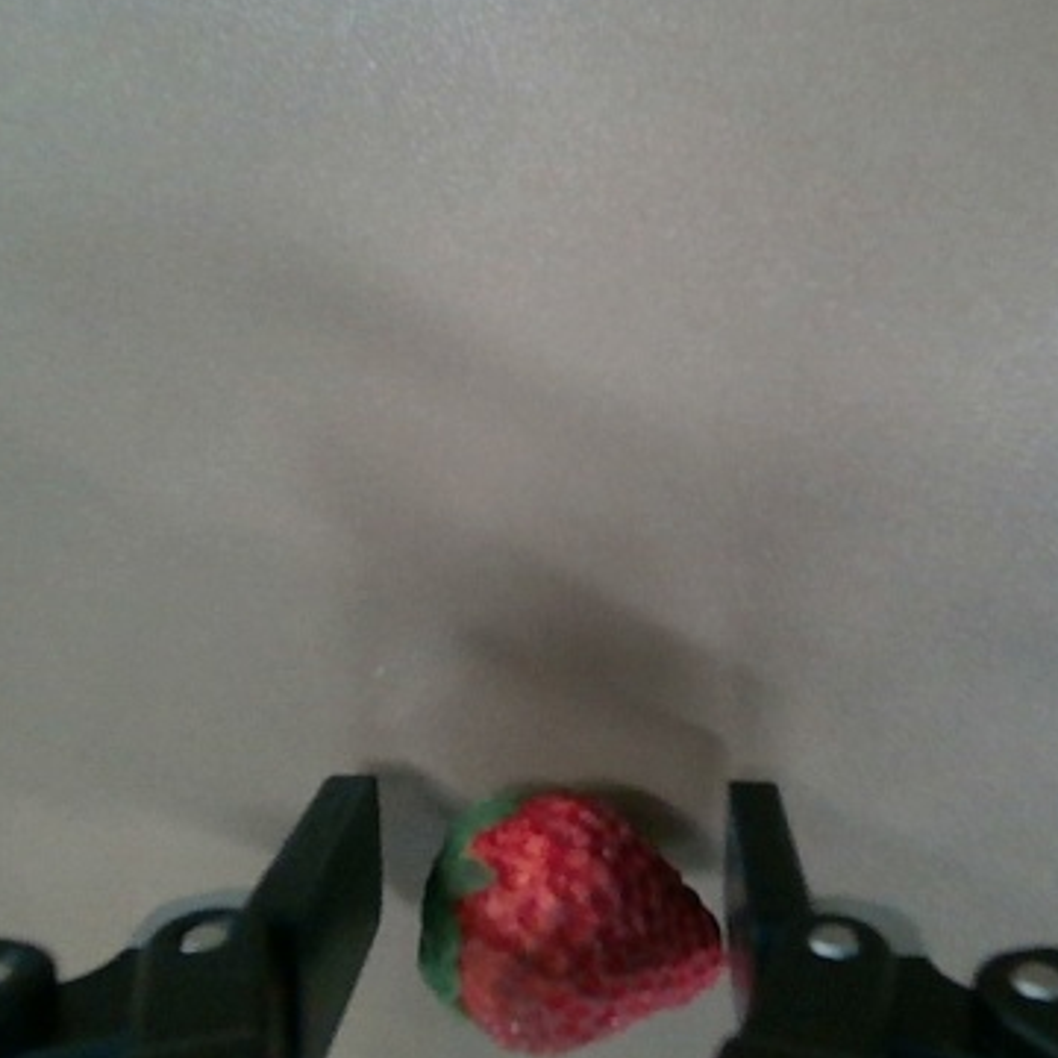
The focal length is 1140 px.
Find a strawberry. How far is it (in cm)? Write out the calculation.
Location: (562, 930)
Edge pixels: (453, 828), (643, 1017)
Apparent size = √((643 - 453)² + (1017 - 828)²) = 268 px
True size ≈ 3.4 cm
Distance = focal length × true size / apparent size = 1140 × 3.4 / 268 = 14.5 cm
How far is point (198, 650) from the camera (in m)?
0.156
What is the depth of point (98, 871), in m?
0.162
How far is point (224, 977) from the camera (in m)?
0.107
